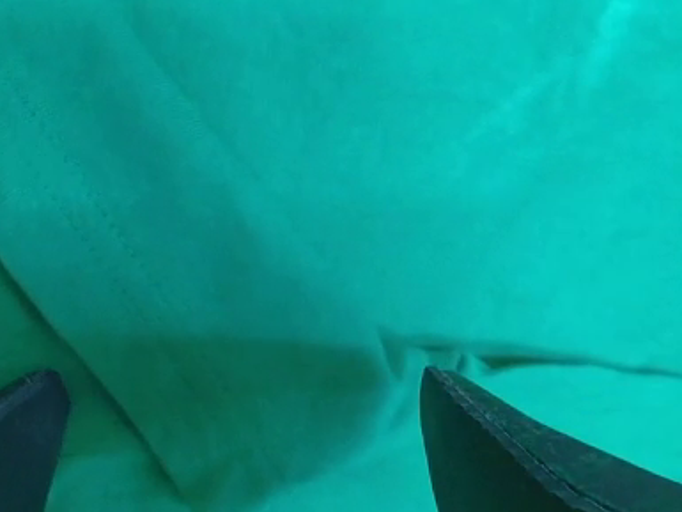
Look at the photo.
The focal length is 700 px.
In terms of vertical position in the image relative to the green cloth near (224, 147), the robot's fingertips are further down.
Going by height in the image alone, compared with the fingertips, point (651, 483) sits lower.
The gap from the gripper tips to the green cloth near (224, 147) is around 52 mm.
